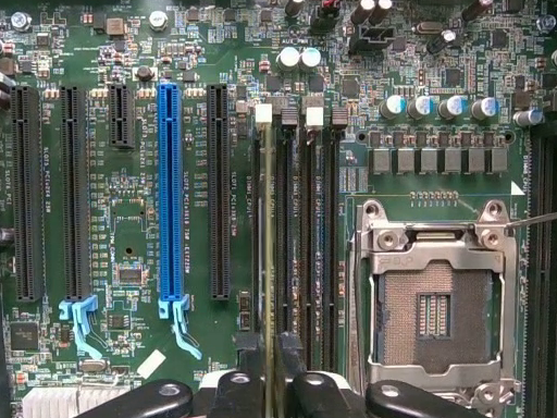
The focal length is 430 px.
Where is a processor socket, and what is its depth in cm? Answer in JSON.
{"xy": [435, 283], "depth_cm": 19.1}
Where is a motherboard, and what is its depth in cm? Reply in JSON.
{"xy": [162, 139], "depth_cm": 18.0}
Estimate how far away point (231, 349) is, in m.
0.192
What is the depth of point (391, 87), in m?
0.190
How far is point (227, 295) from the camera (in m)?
0.185
